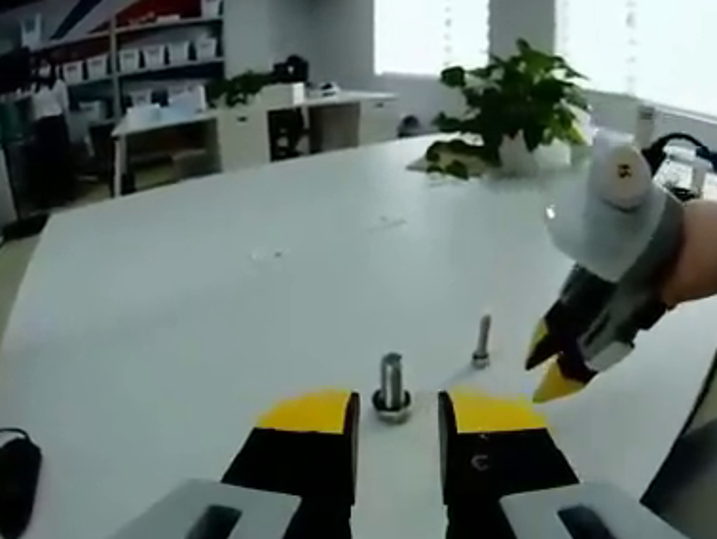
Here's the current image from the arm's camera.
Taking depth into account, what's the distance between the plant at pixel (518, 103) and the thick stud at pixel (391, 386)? My estimate is 0.839 meters.
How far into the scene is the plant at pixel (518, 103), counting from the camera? It's 0.884 meters away.
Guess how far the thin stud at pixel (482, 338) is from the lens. Maybe 0.387 meters.
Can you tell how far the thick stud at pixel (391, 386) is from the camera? Looks like 0.332 meters.
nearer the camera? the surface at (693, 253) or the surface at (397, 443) The surface at (693, 253) is closest.
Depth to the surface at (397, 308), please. Approximately 0.507 meters.
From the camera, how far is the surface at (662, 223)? Estimated at 0.177 meters.
